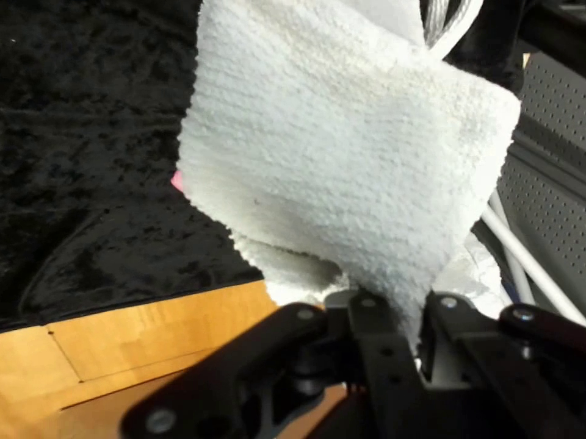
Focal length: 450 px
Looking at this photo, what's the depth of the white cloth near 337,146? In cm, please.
13.8

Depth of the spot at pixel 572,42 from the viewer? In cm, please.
27.8

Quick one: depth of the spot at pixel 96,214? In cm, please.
36.5

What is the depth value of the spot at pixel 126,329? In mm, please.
475

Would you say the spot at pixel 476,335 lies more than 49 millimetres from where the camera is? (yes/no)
Yes.

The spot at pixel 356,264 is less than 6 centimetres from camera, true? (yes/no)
No.

